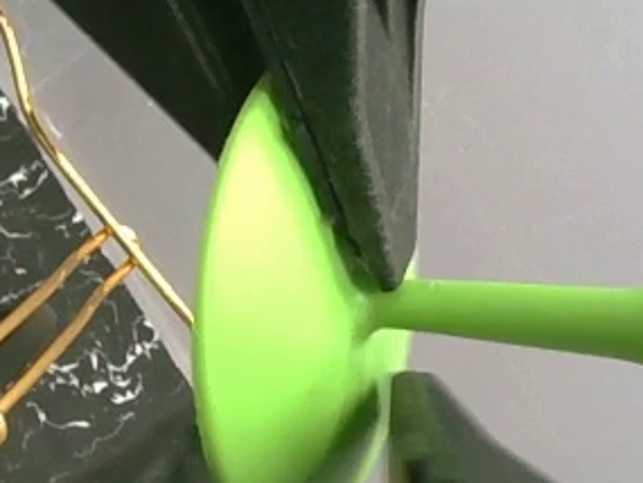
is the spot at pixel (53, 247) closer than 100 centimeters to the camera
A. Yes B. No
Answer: A
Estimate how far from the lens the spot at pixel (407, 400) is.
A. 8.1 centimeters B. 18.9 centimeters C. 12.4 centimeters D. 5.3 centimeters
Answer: C
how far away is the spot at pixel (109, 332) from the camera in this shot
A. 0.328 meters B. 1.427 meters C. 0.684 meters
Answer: C
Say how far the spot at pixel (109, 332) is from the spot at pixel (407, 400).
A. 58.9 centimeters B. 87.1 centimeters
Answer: A
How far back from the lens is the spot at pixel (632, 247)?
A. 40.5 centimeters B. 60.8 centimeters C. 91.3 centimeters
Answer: B
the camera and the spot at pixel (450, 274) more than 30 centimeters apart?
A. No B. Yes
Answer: B
